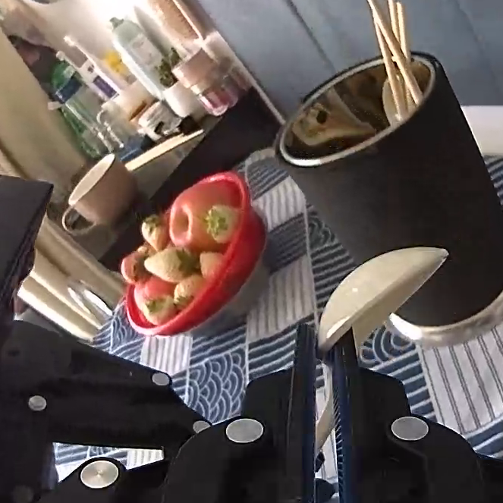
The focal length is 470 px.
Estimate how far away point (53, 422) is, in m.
0.137
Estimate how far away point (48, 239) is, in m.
1.031
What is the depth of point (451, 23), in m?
0.394
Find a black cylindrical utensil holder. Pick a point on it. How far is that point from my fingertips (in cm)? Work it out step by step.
Where the fingertips would meet: pixel (315, 350), depth ≈ 12.9 cm
Black cylindrical utensil holder: pixel (413, 181), depth ≈ 22.9 cm
Ahead = object depth - fingertip depth = 22.9 - 12.9 = 10.0 cm
Right of the fingertips ≈ 4.9 cm
Down from the fingertips ≈ -5.7 cm
Distance = √(ahead² + right² + down²) = √(10.0² + 4.9² + (-5.7)²) = 12.5 cm
